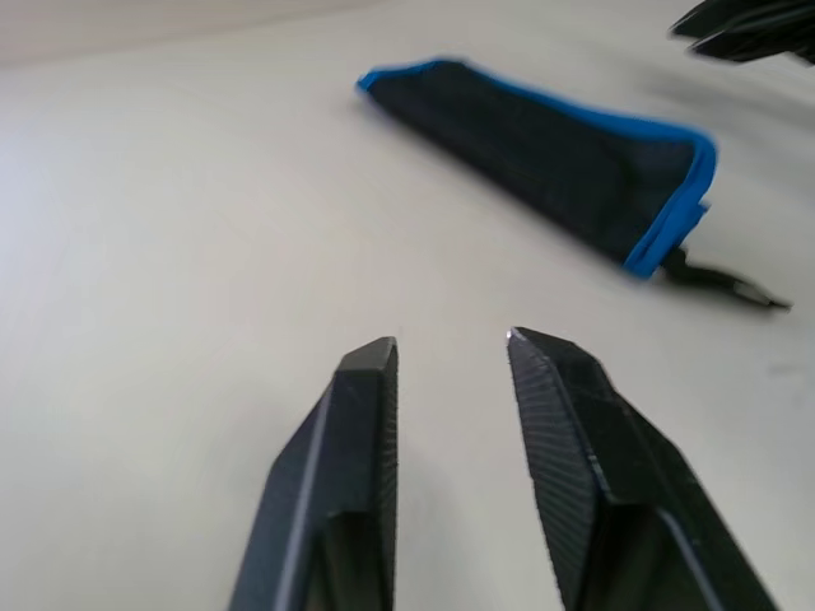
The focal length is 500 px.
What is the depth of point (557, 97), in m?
0.286
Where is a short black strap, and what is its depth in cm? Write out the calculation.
Position in the image: (683, 274)
Endpoints: (665, 259), (763, 307)
Span in pixels = √((763 - 665)² + (307 - 259)²) = 109 px
Real span ≈ 4.7 cm
Depth = focal length × real span / span in pixels = 500 × 4.7 / 109 = 21.6 cm
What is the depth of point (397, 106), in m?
0.258
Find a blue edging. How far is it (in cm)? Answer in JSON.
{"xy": [683, 210], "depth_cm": 21.6}
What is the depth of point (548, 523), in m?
0.073
